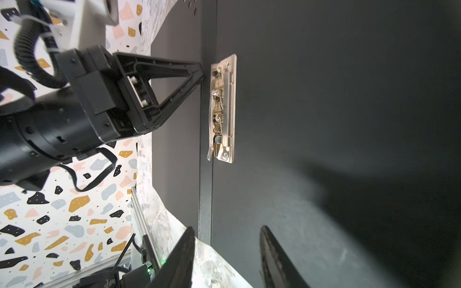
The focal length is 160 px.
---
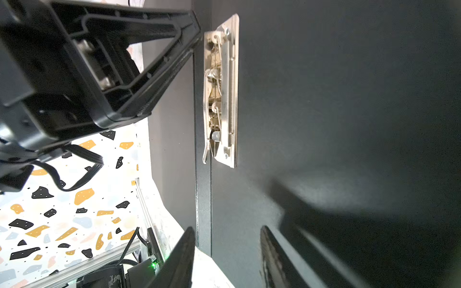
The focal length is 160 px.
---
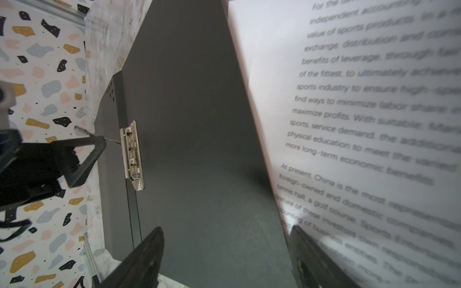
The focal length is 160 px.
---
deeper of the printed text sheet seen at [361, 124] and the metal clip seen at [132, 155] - the metal clip
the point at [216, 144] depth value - 5.3 in
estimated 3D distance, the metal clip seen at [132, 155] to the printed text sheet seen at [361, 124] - 10.5 in
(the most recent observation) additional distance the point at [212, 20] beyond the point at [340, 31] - 2.1 in
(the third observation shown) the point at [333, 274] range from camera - 2.4 in
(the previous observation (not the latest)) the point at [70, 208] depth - 20.1 in
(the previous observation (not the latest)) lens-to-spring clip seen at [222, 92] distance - 4.6 in
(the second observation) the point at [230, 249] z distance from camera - 5.5 in
